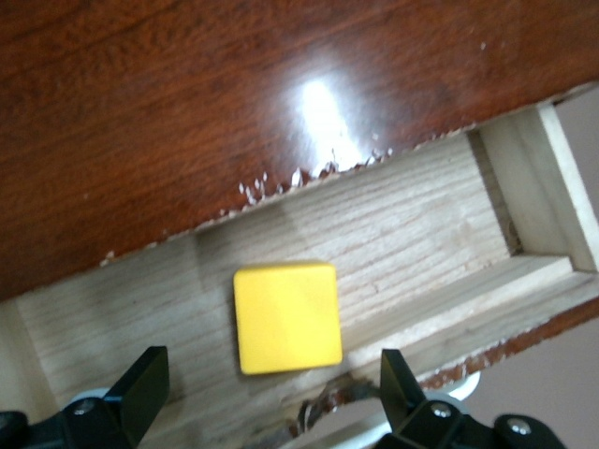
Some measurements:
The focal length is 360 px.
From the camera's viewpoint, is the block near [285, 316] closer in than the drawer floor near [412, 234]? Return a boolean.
true
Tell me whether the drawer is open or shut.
The drawer is open.
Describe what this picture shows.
A yellow block with rounded corners sits in a pale wooden drawer beneath a glossy reddish-brown wooden top with chipped edges, with two black gripper fingers at the bottom of the view.
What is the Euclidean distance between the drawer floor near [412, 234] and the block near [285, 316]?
10.4 cm
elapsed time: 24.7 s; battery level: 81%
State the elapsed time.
24.7 s
